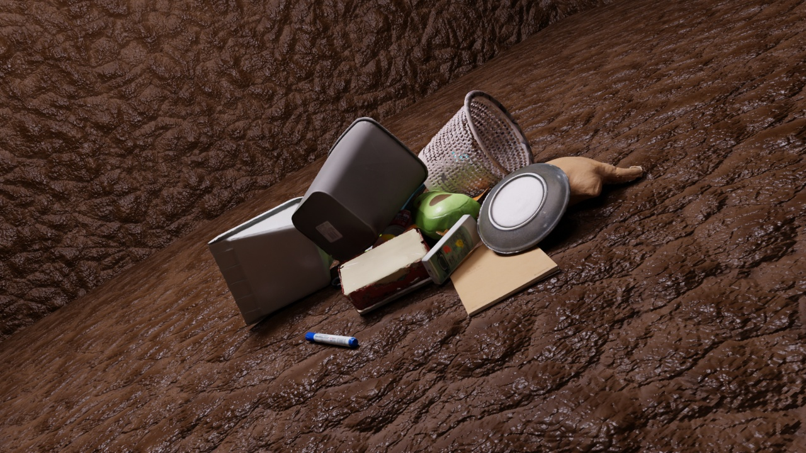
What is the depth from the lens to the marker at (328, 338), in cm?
99.1
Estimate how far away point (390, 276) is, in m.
0.991
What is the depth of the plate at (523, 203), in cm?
97.4
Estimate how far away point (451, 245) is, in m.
0.997
